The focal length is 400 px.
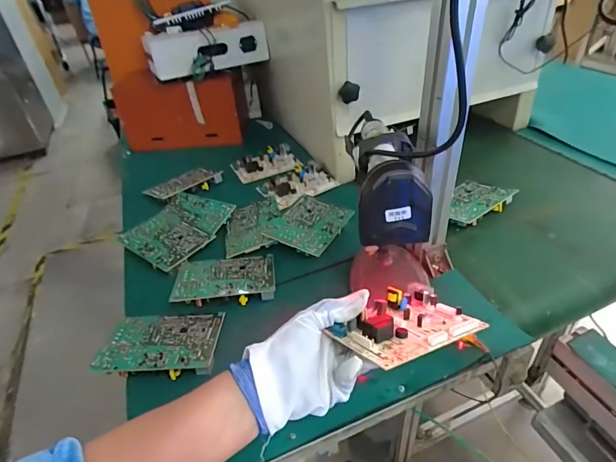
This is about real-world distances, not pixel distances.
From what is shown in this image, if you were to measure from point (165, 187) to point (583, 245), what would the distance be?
0.725m

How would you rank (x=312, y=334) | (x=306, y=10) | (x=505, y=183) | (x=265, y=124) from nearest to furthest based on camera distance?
(x=312, y=334), (x=505, y=183), (x=306, y=10), (x=265, y=124)

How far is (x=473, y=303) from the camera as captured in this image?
1.640 feet

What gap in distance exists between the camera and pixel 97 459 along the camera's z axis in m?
0.299

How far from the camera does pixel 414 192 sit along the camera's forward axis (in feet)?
1.282

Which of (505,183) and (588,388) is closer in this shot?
(588,388)

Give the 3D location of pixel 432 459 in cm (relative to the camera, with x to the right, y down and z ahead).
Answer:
(32.8, 60.2, 105.4)

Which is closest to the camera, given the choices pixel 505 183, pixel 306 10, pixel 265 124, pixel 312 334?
pixel 312 334

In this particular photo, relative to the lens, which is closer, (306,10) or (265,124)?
(306,10)

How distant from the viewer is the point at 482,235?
0.631 m

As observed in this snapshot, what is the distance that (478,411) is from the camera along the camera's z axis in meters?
1.019

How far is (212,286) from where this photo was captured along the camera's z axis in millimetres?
547

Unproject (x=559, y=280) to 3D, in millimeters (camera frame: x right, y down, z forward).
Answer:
(347, 68, 549)

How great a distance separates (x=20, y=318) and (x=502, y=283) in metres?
1.677

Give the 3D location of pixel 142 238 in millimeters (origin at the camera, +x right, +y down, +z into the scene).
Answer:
(-268, 11, 642)

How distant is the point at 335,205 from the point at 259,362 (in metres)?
0.391

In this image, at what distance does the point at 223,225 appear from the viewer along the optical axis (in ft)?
2.233

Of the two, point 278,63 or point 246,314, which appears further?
point 278,63

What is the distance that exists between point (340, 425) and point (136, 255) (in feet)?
1.313

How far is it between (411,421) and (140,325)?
641mm

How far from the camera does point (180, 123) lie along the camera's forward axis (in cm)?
95.3

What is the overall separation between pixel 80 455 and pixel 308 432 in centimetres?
20.4

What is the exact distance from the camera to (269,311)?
0.550 metres
